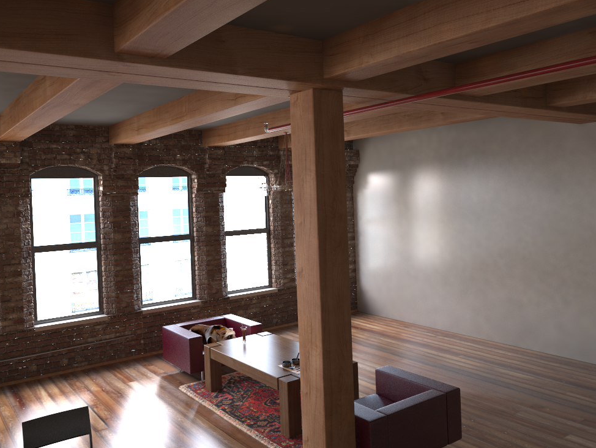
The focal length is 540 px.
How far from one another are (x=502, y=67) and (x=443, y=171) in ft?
15.0

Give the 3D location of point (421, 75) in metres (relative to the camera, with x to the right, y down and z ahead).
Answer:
(1.01, -1.22, 4.39)

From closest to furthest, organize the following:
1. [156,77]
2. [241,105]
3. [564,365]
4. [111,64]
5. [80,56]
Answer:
1. [80,56]
2. [111,64]
3. [156,77]
4. [241,105]
5. [564,365]

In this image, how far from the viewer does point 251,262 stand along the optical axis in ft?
30.9

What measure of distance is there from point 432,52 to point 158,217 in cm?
610

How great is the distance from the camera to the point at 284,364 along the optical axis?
221 inches

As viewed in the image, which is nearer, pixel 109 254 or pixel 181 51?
pixel 181 51

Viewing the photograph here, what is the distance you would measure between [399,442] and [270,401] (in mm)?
2158

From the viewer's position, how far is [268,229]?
9588 mm

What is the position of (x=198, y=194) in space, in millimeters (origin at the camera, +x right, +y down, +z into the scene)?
(-1590, -471, 8647)

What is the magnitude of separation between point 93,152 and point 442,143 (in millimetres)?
5353

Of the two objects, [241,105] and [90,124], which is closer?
[241,105]

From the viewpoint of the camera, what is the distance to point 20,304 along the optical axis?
7137mm

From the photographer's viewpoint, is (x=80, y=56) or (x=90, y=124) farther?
(x=90, y=124)

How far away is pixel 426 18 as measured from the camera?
9.89ft

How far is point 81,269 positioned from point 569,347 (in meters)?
6.78

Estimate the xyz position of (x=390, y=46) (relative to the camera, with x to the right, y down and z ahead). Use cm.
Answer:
(56, -108, 325)

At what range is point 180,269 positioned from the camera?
863 cm

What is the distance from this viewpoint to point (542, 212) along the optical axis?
7.47 meters

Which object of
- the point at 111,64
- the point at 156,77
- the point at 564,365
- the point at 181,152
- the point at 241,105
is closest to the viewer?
the point at 111,64

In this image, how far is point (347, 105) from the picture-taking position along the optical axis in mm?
5756

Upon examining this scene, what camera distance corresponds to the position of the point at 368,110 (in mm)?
4651

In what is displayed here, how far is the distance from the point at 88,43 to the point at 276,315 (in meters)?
7.21
